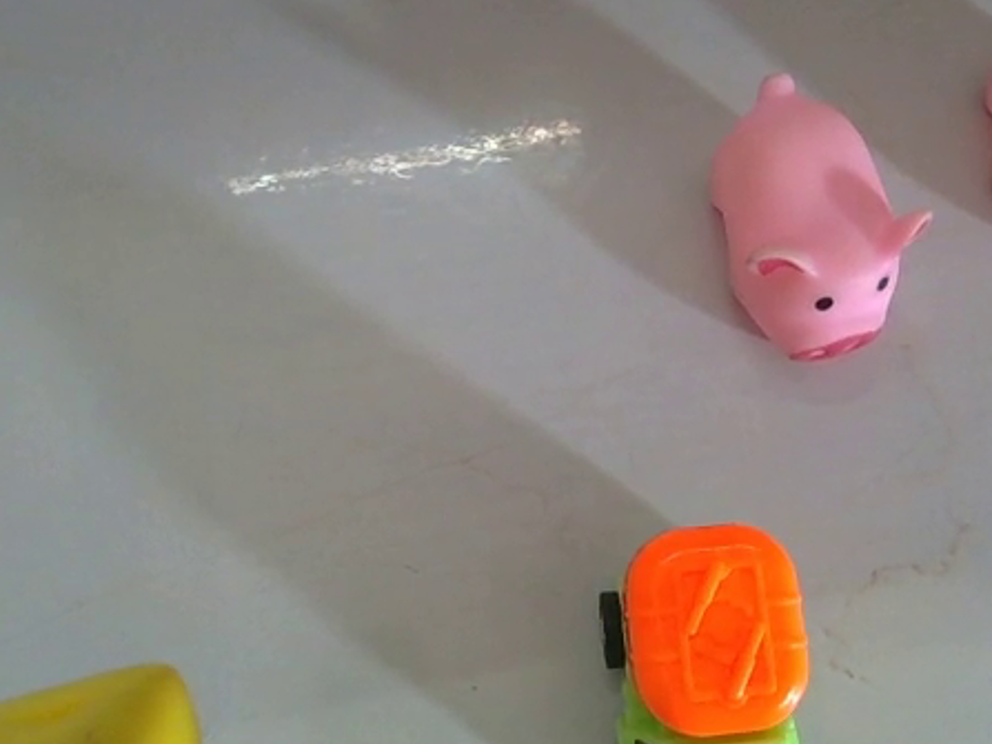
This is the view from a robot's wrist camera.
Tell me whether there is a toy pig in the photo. Yes, there is.
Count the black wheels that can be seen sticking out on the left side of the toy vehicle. One wheel
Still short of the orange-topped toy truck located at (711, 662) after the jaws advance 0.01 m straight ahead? Yep.
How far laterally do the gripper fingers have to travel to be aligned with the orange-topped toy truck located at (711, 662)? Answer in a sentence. In the left-right direction, the orange-topped toy truck located at (711, 662) is displaced from the claw by 0.014 m to the right.
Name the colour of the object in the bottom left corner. The object in the bottom left corner is yellow.
